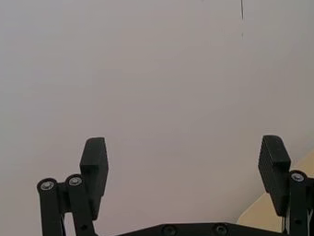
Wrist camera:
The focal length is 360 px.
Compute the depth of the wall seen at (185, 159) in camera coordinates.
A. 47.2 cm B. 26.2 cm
A
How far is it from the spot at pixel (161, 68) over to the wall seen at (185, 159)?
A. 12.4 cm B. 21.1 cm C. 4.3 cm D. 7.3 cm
A
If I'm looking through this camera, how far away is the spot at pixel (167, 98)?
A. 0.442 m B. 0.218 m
A
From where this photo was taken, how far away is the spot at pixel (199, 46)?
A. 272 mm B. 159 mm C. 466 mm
C
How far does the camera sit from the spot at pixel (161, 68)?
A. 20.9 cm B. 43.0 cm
B
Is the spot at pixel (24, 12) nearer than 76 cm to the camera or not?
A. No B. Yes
B
